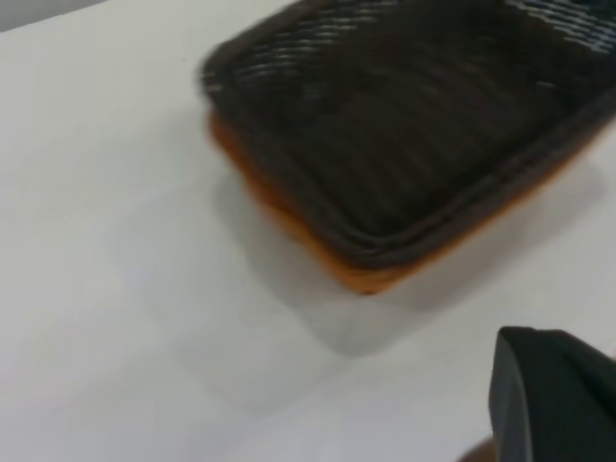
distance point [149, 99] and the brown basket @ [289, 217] Approximately 27 cm
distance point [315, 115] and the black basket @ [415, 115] Approximately 8 cm
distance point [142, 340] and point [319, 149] Approximately 20 cm
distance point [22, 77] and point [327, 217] Approximately 40 cm
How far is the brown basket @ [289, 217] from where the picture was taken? Approximately 36 cm
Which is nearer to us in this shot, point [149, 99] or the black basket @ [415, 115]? The black basket @ [415, 115]
